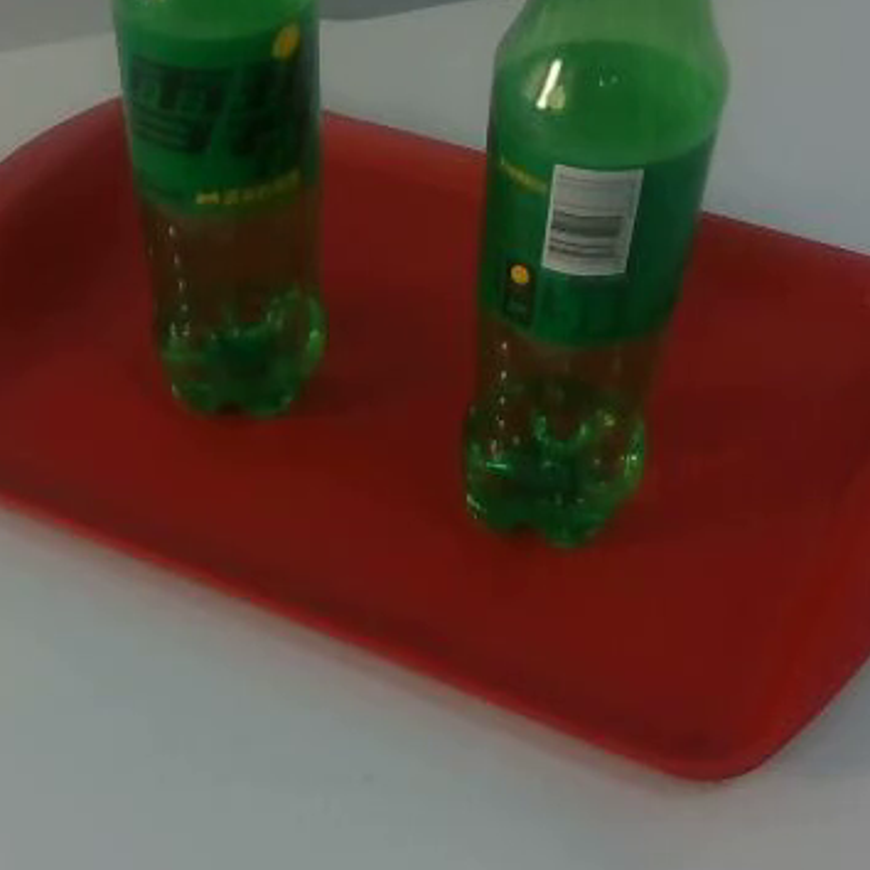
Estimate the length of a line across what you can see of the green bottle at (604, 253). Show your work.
Physical size ≈ 5.7 cm
Edge pixels: (483, 241), (686, 262)
Size in the image = √((686 − 483)² + (262 − 241)²) = 204 px
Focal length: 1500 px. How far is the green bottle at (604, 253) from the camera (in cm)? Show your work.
Depth = focal length × physical size / size in the image = 1500 × 5.7 / 204 = 41.9 cm
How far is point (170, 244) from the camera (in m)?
0.498
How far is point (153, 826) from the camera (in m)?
0.449
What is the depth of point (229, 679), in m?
0.483
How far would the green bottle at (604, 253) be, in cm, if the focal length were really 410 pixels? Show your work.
Depth = focal length × physical size / size in the image = 410 × 5.7 / 204 = 11.5 cm
